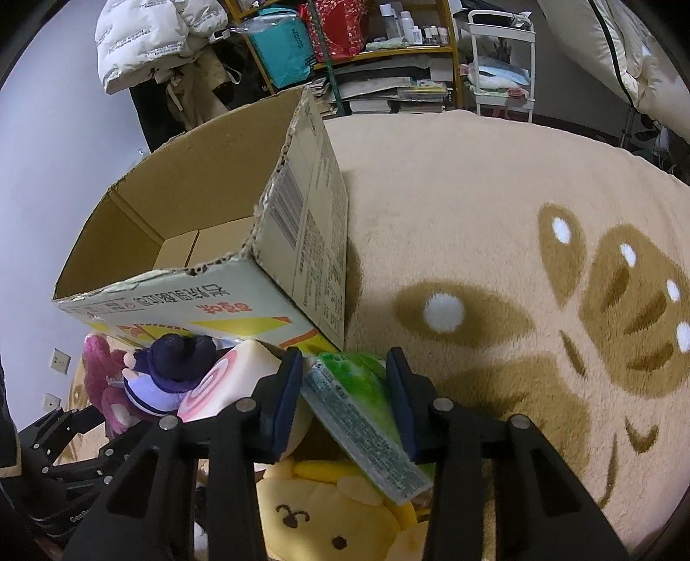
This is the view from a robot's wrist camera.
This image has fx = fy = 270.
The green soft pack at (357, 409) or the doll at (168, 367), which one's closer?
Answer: The green soft pack
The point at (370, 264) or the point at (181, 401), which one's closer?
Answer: The point at (181, 401)
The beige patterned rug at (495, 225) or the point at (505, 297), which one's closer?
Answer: The point at (505, 297)
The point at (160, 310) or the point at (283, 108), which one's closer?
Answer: The point at (160, 310)
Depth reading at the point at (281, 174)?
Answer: Approx. 9.0 centimetres
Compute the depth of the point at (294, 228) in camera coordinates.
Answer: Approx. 10.3 centimetres
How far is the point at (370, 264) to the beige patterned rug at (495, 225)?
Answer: Approx. 10.6 centimetres
